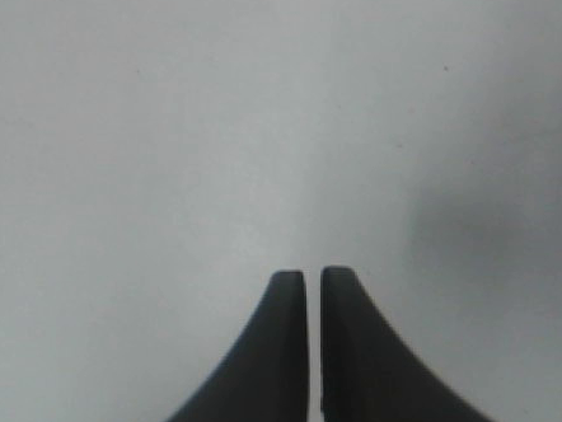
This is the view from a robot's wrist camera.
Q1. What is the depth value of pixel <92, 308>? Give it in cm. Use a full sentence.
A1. The camera sees pixel <92, 308> at a depth of 21.2 centimetres.

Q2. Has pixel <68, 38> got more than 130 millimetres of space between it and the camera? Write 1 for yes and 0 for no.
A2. 1

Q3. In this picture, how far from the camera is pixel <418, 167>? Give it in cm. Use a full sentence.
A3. In camera coordinates, pixel <418, 167> has a depth of 18.2 centimetres.

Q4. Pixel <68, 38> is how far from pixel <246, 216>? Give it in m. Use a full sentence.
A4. A straight line from pixel <246, 216> to pixel <68, 38> would be 0.081 metres long.

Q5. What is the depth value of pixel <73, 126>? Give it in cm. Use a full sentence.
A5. Along the camera's viewing axis, pixel <73, 126> is 20.6 centimetres out.

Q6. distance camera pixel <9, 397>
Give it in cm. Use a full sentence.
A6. In this image, the depth of pixel <9, 397> is roughly 22.5 centimetres.

